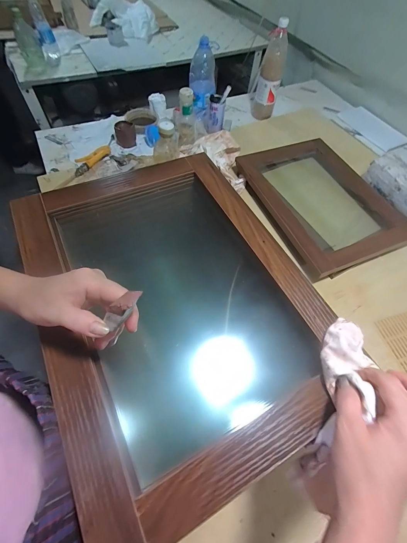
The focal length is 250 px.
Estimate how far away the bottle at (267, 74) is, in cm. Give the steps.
Opposite edges: (284, 16), (256, 119)
Physical size ≈ 40.2 cm
Size in the image = √((284 - 256)² + (119 - 16)²) = 107 px
Distance = focal length · physical size / size in the image = 250 · 40.2 / 107 = 93.9 cm
